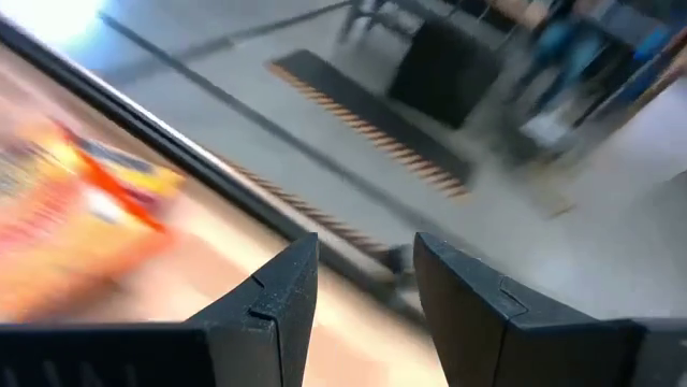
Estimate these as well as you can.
Which one is farther, camera-wise: the point at (338, 242) or the point at (586, 69)? Format: JSON
Answer:
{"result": "point at (586, 69)"}
Which one is farther, camera-wise: the point at (274, 211) or the point at (16, 245)? Format: JSON
Answer:
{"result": "point at (274, 211)"}
Which one is farther, camera-wise: the point at (77, 313) or the point at (403, 105)? Format: JSON
Answer:
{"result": "point at (403, 105)"}
how far away is the point at (378, 239) from the point at (338, 242)
Measure in m. No need to be exact. Format: JSON
Answer:
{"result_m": 1.26}
Between the point at (274, 211) and the point at (16, 245), how far is it? Measure in m. No need to be exact. Format: JSON
Answer:
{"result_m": 0.21}
i need the depth for the point at (378, 239)
Measure in m. No need to be exact. Format: JSON
Answer:
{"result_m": 1.62}
Please give distance of the point at (403, 105) from the point at (586, 69). Measure in m. No need to be exact. Format: JSON
Answer:
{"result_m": 1.96}
